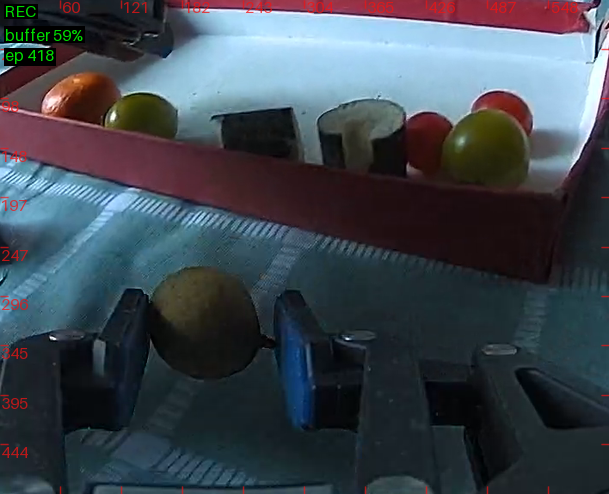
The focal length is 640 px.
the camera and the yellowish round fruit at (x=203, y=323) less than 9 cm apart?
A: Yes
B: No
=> B
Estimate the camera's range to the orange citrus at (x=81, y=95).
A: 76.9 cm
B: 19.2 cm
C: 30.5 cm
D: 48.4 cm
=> C
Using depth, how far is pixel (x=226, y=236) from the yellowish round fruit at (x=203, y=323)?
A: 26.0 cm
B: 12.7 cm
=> B
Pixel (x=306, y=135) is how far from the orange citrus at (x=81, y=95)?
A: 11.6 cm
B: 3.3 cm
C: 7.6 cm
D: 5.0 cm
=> A
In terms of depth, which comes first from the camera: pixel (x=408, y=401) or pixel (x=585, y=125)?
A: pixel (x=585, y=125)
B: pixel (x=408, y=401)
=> B
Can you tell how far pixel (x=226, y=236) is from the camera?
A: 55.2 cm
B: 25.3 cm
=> B
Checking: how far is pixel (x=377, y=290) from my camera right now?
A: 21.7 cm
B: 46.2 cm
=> A
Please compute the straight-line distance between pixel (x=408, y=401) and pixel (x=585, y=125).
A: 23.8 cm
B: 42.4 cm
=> A
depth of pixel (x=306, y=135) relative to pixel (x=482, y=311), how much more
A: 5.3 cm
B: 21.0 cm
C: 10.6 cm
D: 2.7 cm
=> C
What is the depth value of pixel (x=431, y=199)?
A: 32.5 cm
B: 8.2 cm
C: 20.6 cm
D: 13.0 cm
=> C
